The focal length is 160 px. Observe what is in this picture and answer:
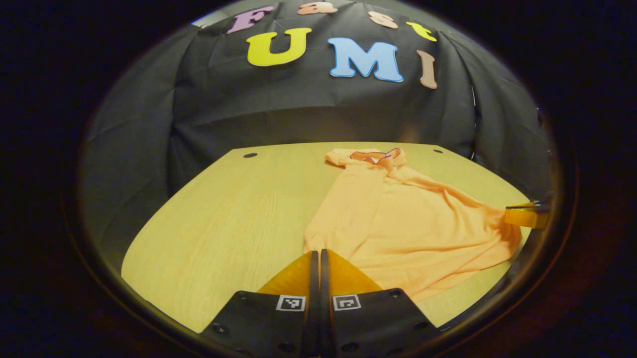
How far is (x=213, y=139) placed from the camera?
70.2 centimetres

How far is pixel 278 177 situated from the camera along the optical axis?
1.301ft

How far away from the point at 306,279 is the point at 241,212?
0.222 metres

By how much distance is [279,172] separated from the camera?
1.389ft

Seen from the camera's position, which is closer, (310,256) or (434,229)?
(310,256)

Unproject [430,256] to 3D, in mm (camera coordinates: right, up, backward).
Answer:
(151, -113, -151)

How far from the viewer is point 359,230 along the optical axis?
214mm

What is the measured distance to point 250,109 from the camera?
2.140ft

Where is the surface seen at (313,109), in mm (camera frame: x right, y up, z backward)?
(-22, 392, -676)

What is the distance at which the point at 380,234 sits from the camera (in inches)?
8.04

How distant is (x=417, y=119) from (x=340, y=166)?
64.1 centimetres

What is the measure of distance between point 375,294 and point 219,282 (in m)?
0.183

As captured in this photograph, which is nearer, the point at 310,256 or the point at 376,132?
the point at 310,256

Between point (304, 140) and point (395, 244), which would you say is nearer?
point (395, 244)

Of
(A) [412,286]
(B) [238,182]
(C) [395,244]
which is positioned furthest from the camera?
(B) [238,182]

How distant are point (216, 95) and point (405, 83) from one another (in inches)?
38.96

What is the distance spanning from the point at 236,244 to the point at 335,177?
28.2 cm

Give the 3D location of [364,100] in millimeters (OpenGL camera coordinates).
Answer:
(225, 451, -649)

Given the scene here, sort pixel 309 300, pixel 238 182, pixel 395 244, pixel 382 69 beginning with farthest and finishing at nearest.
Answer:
pixel 382 69 > pixel 238 182 > pixel 395 244 > pixel 309 300

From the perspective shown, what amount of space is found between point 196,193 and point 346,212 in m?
0.366

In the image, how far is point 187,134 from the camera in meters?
0.638

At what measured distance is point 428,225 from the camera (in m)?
0.209

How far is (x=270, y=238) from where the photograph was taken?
21.2 cm
